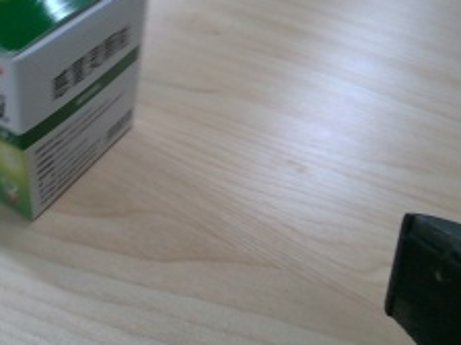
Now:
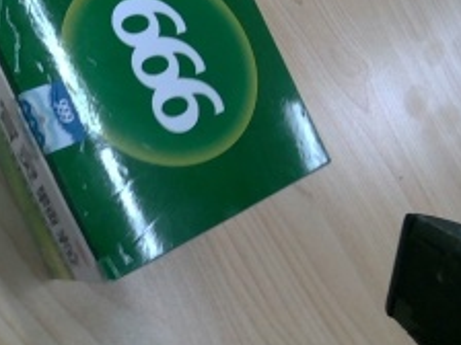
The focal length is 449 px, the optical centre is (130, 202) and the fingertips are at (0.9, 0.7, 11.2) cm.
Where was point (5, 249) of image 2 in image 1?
out of view
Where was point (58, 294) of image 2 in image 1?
[43, 229]
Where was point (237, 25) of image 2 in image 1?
out of view
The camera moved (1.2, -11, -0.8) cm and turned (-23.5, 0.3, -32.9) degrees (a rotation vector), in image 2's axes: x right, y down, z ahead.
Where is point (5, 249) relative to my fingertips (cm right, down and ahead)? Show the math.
Match in image 1: out of view, so can't triangulate
Depth ≈ 16.4 cm
Right of the camera = (x − centre x) × depth ÷ focal length = (5 − 130) × 16.4 ÷ 449 = -4.6 cm
Down from the camera = (y − centre y) × depth ÷ focal length = (249 − 202) × 16.4 ÷ 449 = 1.7 cm
From the fingertips = (right, down, depth) − fingertips = (-4.6, 1.7, 16.4) − (0.9, 0.7, 11.2) = (-5.5, 1.0, 5.2) cm
Between the fingers? no
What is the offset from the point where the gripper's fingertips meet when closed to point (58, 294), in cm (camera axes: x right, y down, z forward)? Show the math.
Match in image 1: (43, 229)
Lens distortion: small
With the camera's turn undone = (43, 229) rotated by (23.5, -0.3, 32.9) degrees = (88, -10)
Shift in y = -10 − 294 = -304 px
Pixels from centre = -10 − 202 = -212 px
Depth = (focal length × move down − pixels from centre × move ahead) ÷ shift = (449 × (-11) − (-212) × (-0.8)) ÷ (-304) = (-4939 − 169.6) ÷ (-304) = -5108.6 ÷ (-304) = 16.8 cm
Right of the camera = (x − centre x) × depth ÷ focal length = (58 − 130) × 16.8 ÷ 449 = -2.7 cm
Down from the camera = (y − centre y) × depth ÷ focal length = (294 − 202) × 16.8 ÷ 449 = 3.4 cm
From the fingertips = (right, down, depth) − fingertips = (-2.7, 3.4, 16.8) − (0.9, 0.7, 11.2) = (-3.6, 2.7, 5.6) cm
Between the fingers? no
